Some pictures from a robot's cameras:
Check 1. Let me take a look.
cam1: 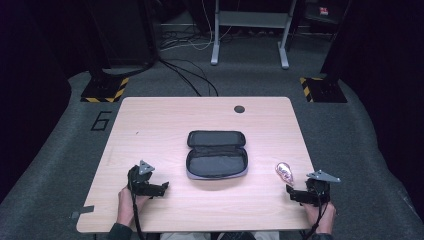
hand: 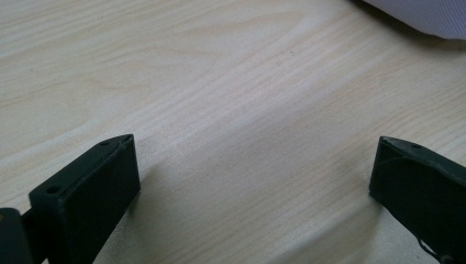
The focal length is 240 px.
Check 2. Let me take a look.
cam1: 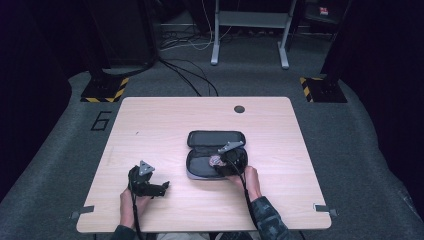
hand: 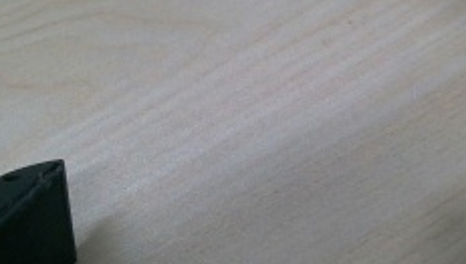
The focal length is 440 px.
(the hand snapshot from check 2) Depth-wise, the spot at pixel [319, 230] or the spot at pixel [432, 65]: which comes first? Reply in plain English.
The spot at pixel [319, 230], it seems.
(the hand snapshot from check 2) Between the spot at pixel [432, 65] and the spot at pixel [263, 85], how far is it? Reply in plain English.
Close to 4.9 cm.
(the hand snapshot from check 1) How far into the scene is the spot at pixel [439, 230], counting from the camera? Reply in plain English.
It's 6.3 cm away.
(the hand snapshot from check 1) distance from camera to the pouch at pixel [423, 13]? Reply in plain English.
I'd say 11.9 cm.
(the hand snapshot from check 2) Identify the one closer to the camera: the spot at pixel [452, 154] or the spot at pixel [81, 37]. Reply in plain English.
The spot at pixel [452, 154] is nearer.
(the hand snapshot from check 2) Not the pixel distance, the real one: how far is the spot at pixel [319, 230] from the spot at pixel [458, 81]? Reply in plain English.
About 6.0 cm, straight-line.
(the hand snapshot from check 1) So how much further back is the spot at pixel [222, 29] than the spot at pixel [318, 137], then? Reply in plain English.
The spot at pixel [222, 29] is farther by 2.9 cm.
